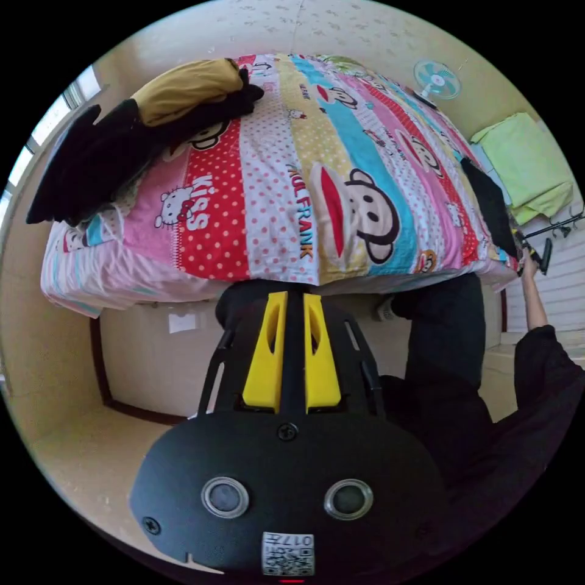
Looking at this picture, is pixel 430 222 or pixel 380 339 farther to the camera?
pixel 380 339

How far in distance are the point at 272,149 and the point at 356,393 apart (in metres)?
0.384

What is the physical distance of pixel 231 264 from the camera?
0.783 feet

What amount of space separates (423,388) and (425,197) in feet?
1.500

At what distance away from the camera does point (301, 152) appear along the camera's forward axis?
0.265 metres

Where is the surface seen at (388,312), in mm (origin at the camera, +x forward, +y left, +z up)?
(830, -487, -80)

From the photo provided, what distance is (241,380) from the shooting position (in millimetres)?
66

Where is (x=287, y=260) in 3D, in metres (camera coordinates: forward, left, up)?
(0.258, 0.014, 0.057)

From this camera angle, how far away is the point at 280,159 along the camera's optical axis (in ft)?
0.824

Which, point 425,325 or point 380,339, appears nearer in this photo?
point 425,325

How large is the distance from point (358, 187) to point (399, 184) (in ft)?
0.479

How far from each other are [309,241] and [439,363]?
438mm

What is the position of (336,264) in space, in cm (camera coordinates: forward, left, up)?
(27.4, -6.6, 5.5)

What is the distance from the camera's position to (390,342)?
0.926m

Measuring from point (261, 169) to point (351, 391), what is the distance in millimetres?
326

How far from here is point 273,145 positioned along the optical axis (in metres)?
0.258

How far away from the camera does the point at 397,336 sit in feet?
3.067

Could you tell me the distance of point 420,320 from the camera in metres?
0.459

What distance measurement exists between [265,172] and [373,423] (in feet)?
1.090

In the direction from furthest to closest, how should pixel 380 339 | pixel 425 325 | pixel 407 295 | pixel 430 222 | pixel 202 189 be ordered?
pixel 380 339, pixel 407 295, pixel 425 325, pixel 430 222, pixel 202 189

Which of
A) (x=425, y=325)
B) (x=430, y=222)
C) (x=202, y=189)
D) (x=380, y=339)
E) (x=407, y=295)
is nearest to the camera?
(x=202, y=189)

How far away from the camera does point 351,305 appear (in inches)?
35.77

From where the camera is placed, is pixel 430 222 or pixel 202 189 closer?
pixel 202 189
